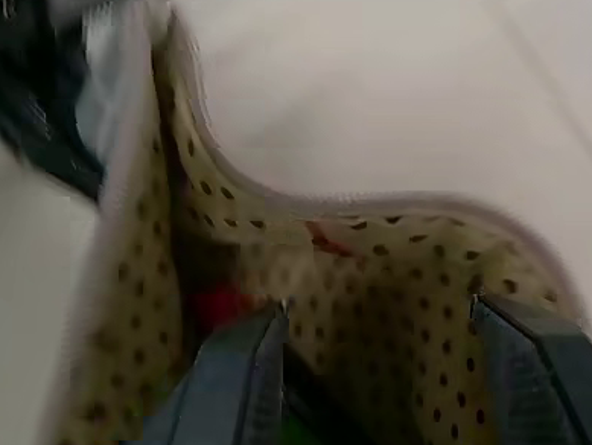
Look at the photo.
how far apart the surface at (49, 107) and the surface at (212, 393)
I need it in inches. 6.6 inches
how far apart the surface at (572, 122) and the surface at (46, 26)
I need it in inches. 12.0 inches
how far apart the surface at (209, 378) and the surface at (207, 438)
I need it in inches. 0.4 inches
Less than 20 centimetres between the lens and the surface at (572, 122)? no
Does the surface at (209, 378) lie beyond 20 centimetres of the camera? no
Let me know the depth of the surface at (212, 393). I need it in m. 0.069 metres
